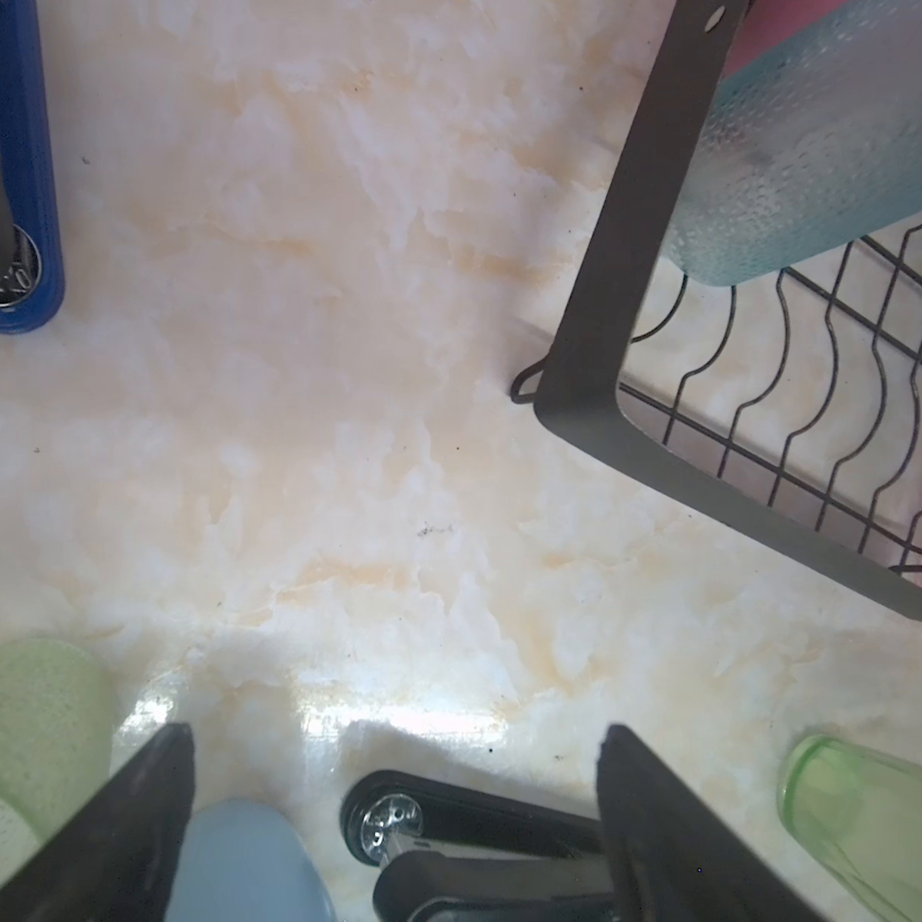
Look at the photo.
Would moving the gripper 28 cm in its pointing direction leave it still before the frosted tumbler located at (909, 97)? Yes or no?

no

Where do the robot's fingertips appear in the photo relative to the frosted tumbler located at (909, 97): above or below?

below

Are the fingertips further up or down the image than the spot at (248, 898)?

up

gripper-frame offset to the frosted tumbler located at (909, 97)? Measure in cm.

right: 15.9; up: 11.0; forward: 12.1

